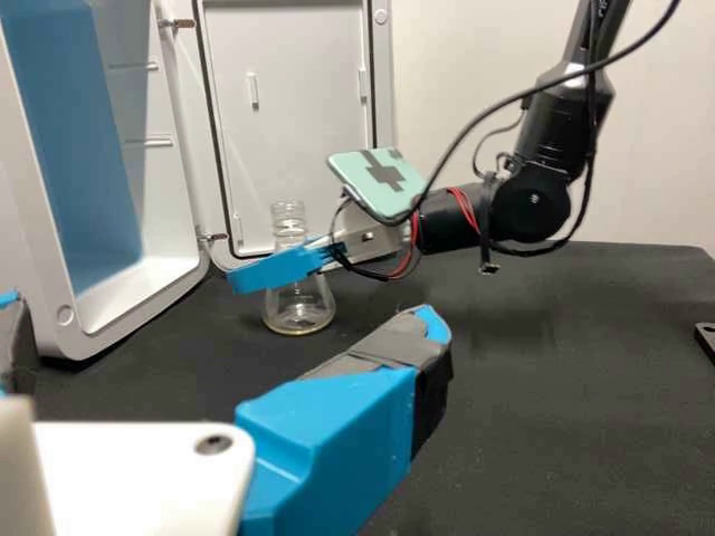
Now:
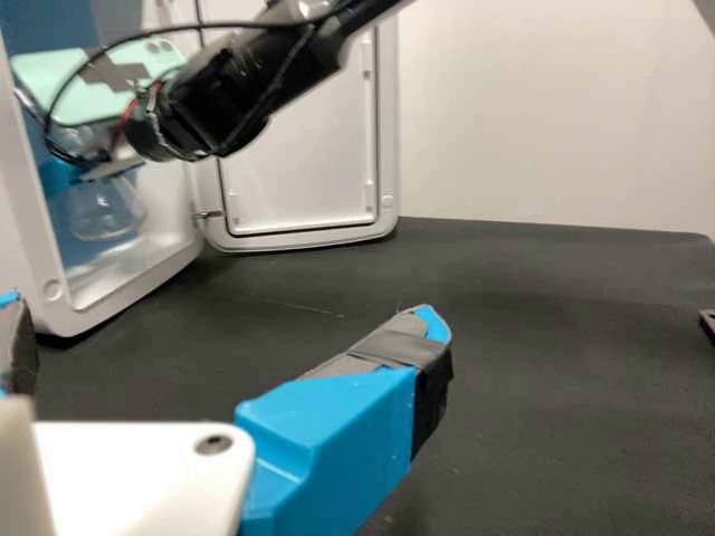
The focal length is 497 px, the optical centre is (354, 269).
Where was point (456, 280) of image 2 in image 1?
[456, 297]
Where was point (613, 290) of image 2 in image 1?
[611, 304]
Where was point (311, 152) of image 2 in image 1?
[312, 175]
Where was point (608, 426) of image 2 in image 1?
[606, 439]
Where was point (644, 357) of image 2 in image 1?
[641, 371]
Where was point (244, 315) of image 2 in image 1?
[248, 335]
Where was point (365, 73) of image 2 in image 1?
[363, 98]
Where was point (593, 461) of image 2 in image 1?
[592, 475]
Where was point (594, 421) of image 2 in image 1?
[593, 435]
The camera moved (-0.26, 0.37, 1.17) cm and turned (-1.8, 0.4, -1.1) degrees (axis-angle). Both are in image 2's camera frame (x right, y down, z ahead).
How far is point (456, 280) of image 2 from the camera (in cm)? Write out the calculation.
Same point in image 1: (456, 297)
Lens distortion: small
Without the rotation = (456, 297) rotated by (1.8, -0.4, 1.1) degrees = (452, 283)
Shift in x = 452 − 456 = -4 px, too small to triangulate
Depth by eye ≈ 52.9 cm
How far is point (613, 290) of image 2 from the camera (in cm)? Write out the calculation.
Same point in image 1: (611, 304)
Lens distortion: small
Without the rotation = (611, 304) rotated by (1.8, -0.4, 1.1) degrees = (606, 293)
Shift in x = 606 − 613 = -7 px, too small to triangulate
Depth by eye ≈ 51.7 cm
